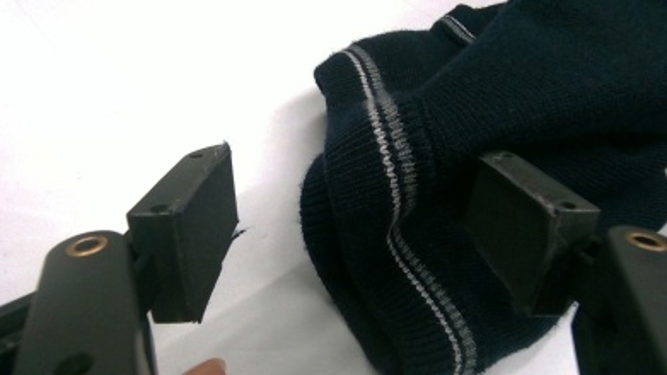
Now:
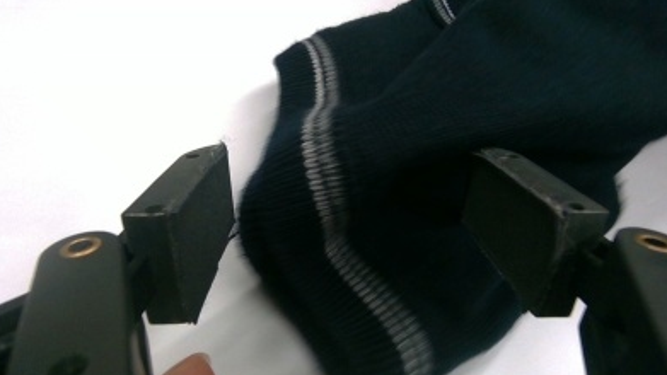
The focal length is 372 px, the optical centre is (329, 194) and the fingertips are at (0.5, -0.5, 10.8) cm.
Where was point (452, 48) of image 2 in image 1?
[502, 34]
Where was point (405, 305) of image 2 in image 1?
[453, 299]
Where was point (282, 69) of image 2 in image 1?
[325, 76]
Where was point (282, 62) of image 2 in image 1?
[324, 70]
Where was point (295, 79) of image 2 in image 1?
[341, 83]
